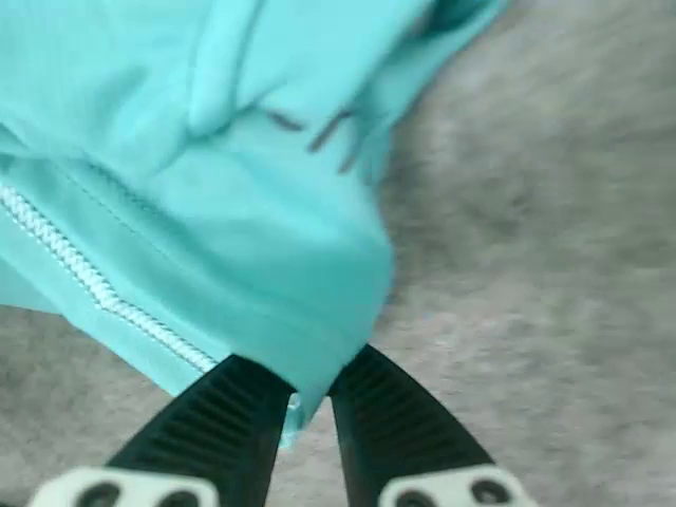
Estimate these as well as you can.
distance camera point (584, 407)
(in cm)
18.5cm

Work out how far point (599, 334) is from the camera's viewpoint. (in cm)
16.8cm

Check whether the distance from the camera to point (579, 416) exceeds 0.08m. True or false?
True

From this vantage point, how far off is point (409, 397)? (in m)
0.101m

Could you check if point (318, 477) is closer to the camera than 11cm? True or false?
False

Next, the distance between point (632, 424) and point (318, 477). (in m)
0.133m

